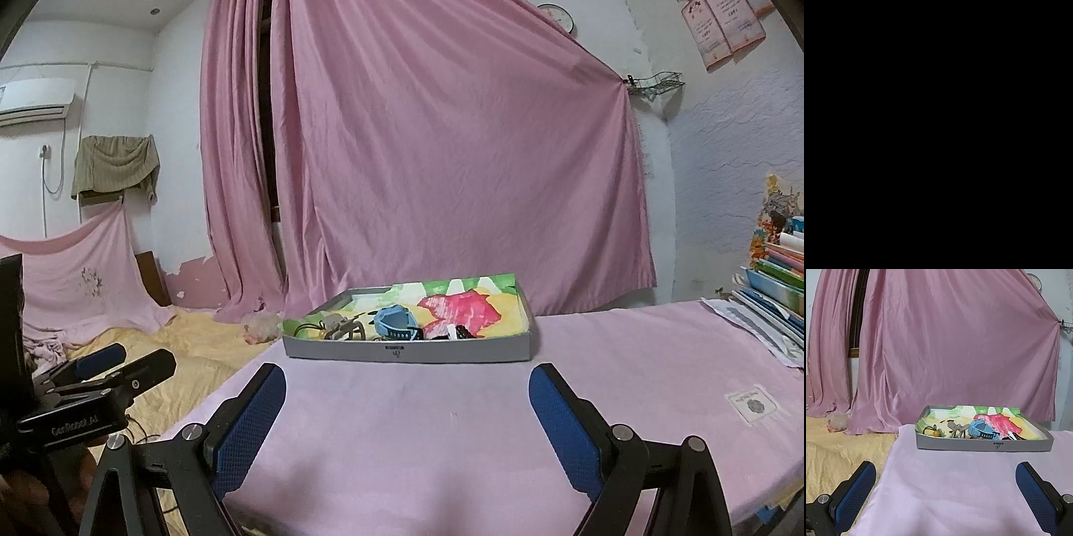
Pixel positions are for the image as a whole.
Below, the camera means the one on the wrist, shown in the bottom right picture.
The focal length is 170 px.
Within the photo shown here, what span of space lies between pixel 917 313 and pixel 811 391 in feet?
4.410

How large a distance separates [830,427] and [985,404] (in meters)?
1.156

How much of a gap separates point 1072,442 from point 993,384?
32.68 inches

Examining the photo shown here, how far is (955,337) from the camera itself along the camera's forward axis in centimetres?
112.2

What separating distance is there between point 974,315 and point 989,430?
0.977 metres

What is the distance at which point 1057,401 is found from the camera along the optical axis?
1283 mm

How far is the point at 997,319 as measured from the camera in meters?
1.086

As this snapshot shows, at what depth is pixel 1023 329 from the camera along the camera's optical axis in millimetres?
1090

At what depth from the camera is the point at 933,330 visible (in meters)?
1.105

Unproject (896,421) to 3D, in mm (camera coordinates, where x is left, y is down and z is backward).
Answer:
(240, 105, -920)

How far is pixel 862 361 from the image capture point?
1.089 m

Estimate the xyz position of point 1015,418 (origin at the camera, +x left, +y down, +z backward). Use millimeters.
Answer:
(-268, 52, -551)

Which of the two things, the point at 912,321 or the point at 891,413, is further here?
the point at 912,321

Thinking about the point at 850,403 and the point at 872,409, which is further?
the point at 850,403

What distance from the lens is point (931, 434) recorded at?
0.418 m

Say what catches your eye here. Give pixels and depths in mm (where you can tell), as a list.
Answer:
- shallow grey box (984, 445): 350 mm
- pink-covered table (954, 498): 224 mm
- yellow bead (935, 433)
- blue bracelet (980, 430)
- tan clip (958, 430): 372 mm

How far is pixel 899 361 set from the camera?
109.5cm

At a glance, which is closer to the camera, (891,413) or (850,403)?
(891,413)
